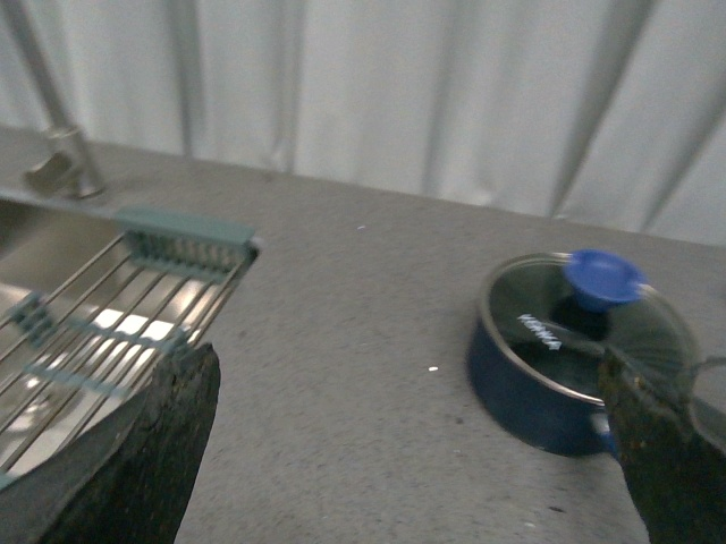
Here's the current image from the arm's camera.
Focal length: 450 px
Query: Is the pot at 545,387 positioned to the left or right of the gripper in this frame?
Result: Easy: right.
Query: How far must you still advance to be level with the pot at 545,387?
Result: Still 162 mm.
